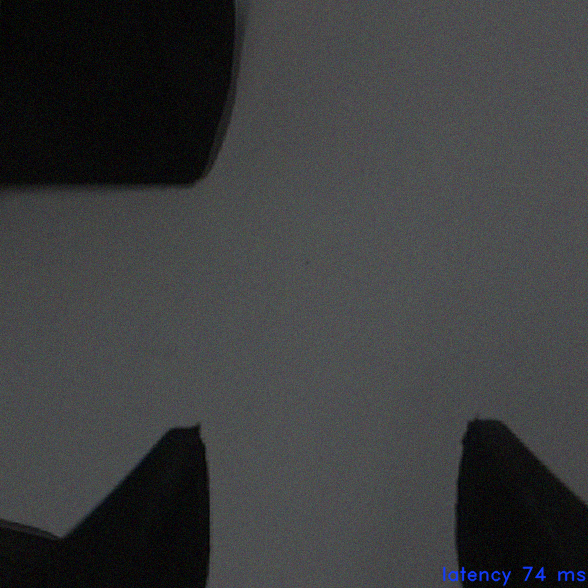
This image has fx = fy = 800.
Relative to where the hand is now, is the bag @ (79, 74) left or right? left
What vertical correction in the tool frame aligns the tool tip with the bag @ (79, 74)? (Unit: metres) 0.023 up
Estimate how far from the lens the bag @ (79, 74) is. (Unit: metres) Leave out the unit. 0.372
